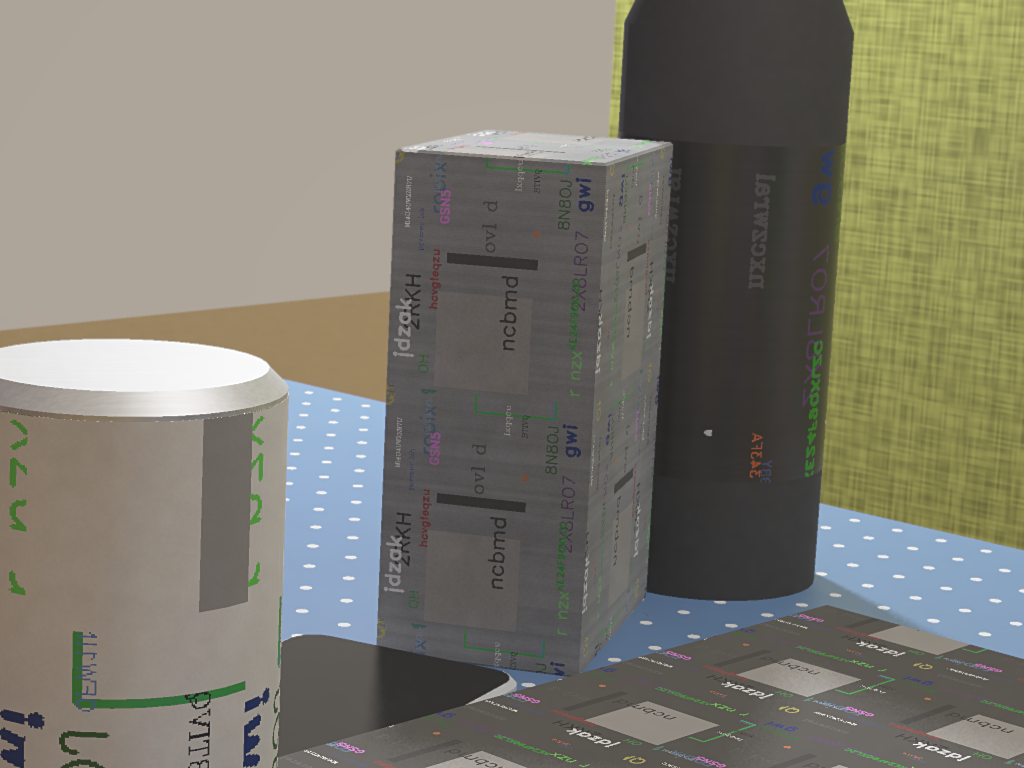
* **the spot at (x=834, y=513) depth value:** 90 centimetres
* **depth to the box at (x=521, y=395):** 66 centimetres
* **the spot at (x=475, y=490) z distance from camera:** 67 centimetres
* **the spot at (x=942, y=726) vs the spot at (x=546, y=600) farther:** the spot at (x=546, y=600)
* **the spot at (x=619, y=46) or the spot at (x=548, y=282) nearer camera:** the spot at (x=548, y=282)
